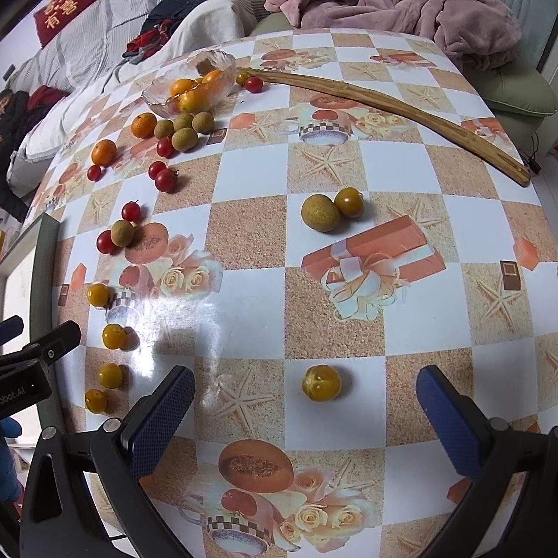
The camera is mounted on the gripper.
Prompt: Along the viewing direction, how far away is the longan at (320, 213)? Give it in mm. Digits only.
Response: 171

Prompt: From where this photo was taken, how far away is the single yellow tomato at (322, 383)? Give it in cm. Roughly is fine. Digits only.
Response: 14

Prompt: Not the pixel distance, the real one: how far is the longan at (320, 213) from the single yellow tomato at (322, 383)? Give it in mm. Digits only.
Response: 108

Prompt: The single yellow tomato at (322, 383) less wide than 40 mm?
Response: Yes

